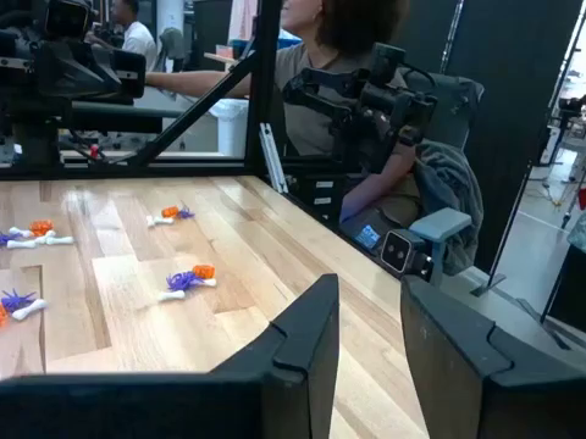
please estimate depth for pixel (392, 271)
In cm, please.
I'd say 48.9cm.
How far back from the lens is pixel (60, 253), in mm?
Maybe 456mm.
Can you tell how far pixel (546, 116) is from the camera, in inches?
Depth: 79.8in.
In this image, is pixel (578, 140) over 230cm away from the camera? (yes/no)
yes
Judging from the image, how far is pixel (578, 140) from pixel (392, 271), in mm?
approx 3379mm
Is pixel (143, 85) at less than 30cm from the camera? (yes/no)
no
